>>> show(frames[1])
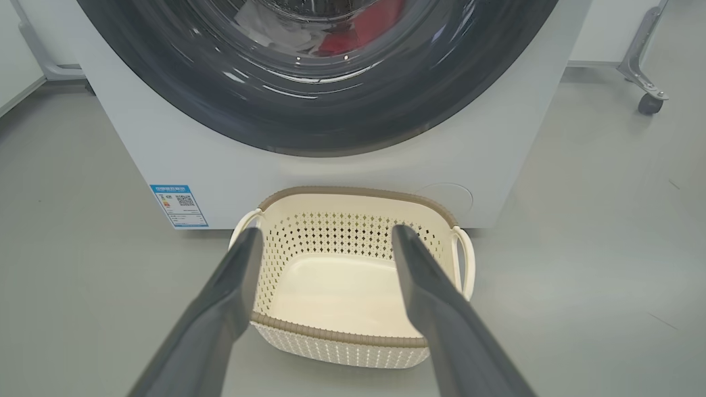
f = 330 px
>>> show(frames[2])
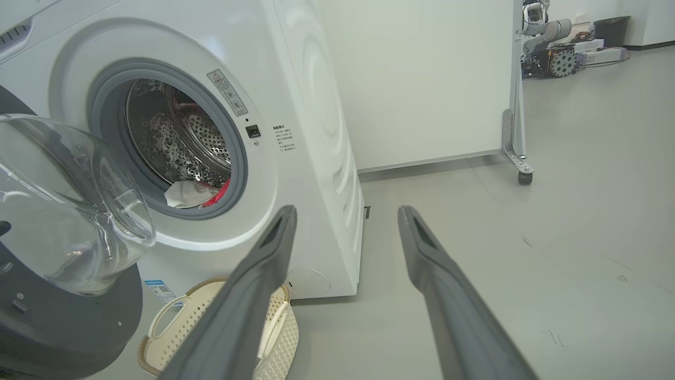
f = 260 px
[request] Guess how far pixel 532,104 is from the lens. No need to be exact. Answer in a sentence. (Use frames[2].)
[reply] I'd estimate 61in.
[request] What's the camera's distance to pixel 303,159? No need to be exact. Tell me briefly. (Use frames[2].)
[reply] 18in.
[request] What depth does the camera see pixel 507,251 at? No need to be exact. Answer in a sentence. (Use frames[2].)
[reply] I'd say 26in.
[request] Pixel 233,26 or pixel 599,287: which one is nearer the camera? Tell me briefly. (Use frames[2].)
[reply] Looks like pixel 233,26.
